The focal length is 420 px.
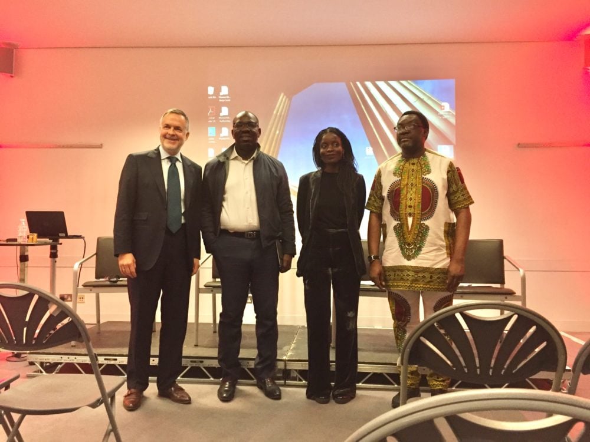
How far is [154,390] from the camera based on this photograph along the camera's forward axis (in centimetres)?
269

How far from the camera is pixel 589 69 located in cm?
441

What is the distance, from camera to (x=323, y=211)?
244 cm

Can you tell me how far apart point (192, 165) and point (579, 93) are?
4204 mm

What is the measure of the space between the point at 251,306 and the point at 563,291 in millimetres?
3310

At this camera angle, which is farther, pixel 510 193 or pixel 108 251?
pixel 510 193

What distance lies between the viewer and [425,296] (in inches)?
88.0

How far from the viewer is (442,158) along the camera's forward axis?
2254 millimetres

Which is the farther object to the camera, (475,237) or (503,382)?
(475,237)

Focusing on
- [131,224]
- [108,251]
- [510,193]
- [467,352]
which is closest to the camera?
[467,352]

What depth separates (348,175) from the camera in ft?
8.13

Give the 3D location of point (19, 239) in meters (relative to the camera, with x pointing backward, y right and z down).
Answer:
(-3.51, -2.31, 0.16)

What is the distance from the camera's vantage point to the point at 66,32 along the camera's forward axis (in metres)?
4.44

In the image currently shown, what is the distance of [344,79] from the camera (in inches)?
180

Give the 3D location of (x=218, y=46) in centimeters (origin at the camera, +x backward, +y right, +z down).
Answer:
(-469, -86, -195)

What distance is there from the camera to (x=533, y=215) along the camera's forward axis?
445 cm

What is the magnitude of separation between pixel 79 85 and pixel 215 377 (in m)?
3.78

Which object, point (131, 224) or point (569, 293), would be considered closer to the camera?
point (131, 224)

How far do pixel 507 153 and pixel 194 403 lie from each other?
3910 mm

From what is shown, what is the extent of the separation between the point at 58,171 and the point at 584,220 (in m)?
5.82

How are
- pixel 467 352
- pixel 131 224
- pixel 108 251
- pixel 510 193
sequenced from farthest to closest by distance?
pixel 510 193
pixel 108 251
pixel 131 224
pixel 467 352

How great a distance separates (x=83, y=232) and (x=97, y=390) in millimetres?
3696

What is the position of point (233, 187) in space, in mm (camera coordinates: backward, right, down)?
(-2574, -375, -204)
